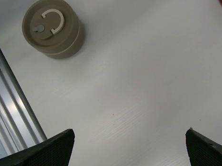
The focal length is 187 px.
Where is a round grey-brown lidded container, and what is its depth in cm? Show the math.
Pixel: (51, 26)
Opposite edges: (31, 45), (75, 13)
Size in the image = √((75 − 31)² + (45 − 13)²) = 54 px
Actual size ≈ 11.0 cm
Depth = focal length × actual size ÷ size in the image = 187 × 11.0 ÷ 54 = 38.1 cm
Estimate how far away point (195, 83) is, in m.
0.394
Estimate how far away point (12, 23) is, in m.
0.458
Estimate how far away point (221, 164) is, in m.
0.092
